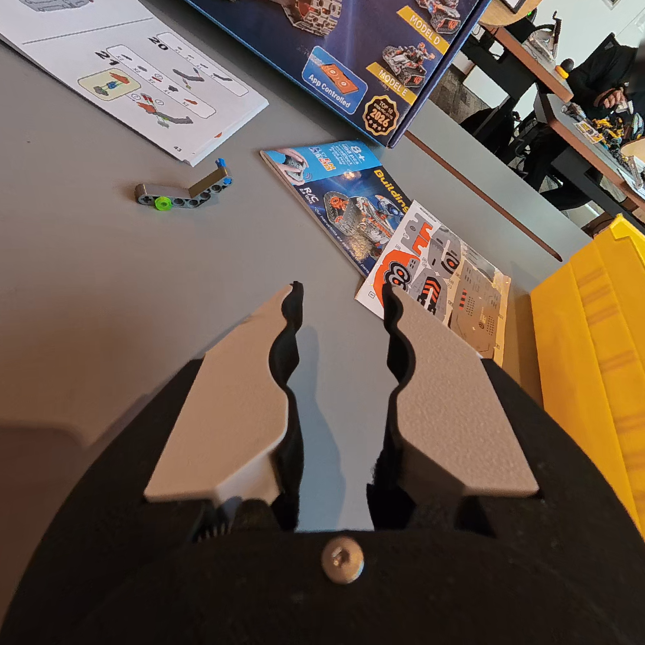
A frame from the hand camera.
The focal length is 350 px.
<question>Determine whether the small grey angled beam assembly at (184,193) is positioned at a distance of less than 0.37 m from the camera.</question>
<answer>Yes</answer>
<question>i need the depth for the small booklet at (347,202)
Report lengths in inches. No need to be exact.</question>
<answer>Somewhere near 11 in.</answer>
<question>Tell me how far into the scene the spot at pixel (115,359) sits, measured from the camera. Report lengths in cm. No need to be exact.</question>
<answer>Roughly 15 cm.</answer>
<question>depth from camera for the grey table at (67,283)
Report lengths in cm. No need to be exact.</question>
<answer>That's 16 cm.</answer>
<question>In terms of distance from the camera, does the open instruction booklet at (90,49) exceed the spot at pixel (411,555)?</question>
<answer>Yes</answer>
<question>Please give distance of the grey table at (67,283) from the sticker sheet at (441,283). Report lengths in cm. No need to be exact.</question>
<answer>Looks like 25 cm.</answer>
